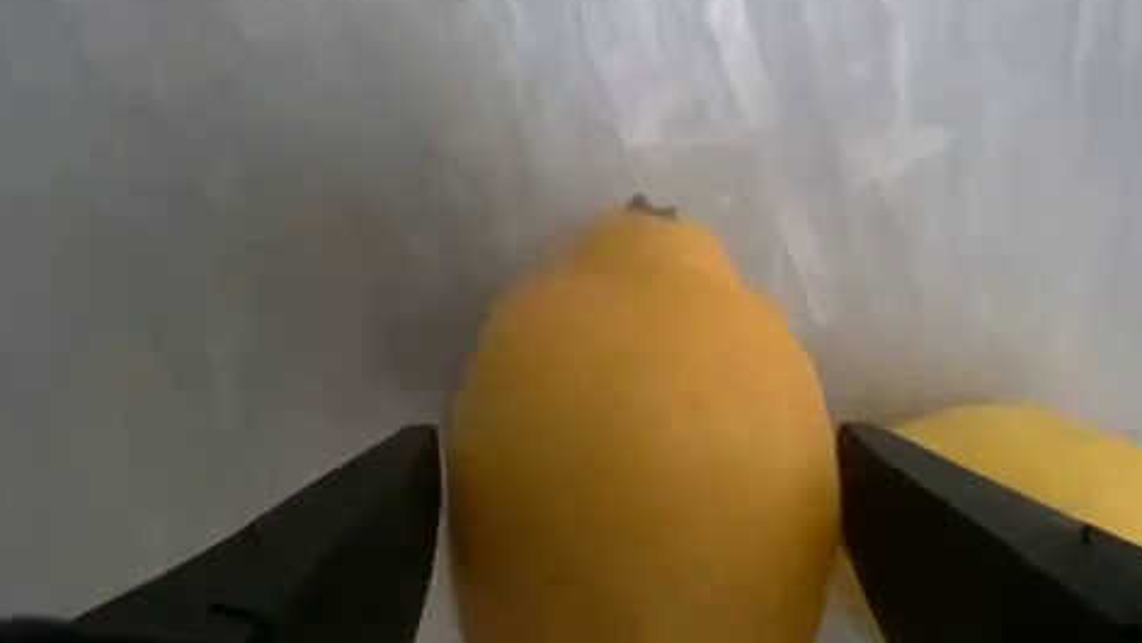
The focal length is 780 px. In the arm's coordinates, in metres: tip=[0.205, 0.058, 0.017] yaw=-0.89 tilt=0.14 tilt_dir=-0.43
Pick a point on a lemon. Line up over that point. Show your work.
Lemon: pixel (641, 481)
Where the gripper would land: (642, 459)
Error right in the image: about -0.006 m
Error up in the image: about 0.010 m, ignoring height (the point only appears below the landing spot because of the viewpoint)
Image right, in the arm's axes = (cos(yaw), sin(yaw)) = (cos(-0.89), sin(-0.89)) = (0.629, -0.777)
Image up, in the arm's axes = (-sin(yaw), cos(yaw)) = (0.777, 0.629)
Move = error right * image right + error up * image up = -0.006 * (0.629, -0.777) + 0.010 * (0.777, 0.629) = (0.004, 0.011) m
Goal = tip + move = (0.205, 0.058) + (0.004, 0.011) = (0.209, 0.069) m
Length of the move = sqrt(0.004^2 + 0.011^2) = 0.012 m
Already lined up (within 0.02 m)? 0.012 < 0.02, so yes
